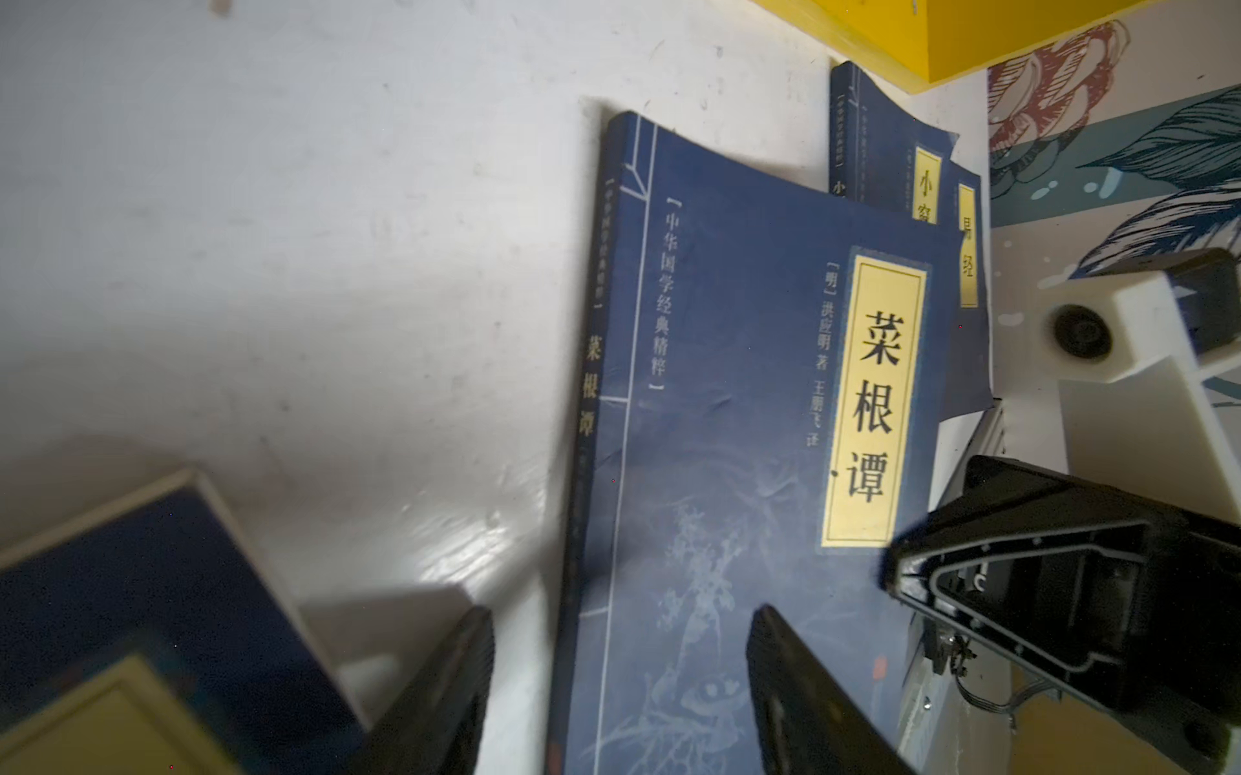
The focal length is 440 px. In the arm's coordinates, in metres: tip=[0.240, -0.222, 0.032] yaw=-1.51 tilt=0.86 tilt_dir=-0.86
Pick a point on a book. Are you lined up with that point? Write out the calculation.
Book: pixel (773, 297)
Where the gripper would land if it went straight down: (572, 604)
Error right in the picture ≈ 0.060 m
Error up in the picture ≈ 0.074 m
Picture right, in the arm's axes = (cos(yaw), sin(yaw)) = (cos(-1.51), sin(-1.51)) = (0.061, -0.998)
Picture up, in the arm's axes = (-sin(yaw), cos(yaw)) = (0.998, 0.061)
Move = error right × picture right + error up × picture up = 0.060 × (0.061, -0.998) + 0.074 × (0.998, 0.061) = (0.078, -0.055) m
Goal = tip + move = (0.240, -0.222) + (0.078, -0.055) = (0.318, -0.277) m
Length of the move = √(0.078² + (-0.055)²) = 0.095 m
Lined up (within 0.02 m)? 0.095 ≥ 0.02, so no
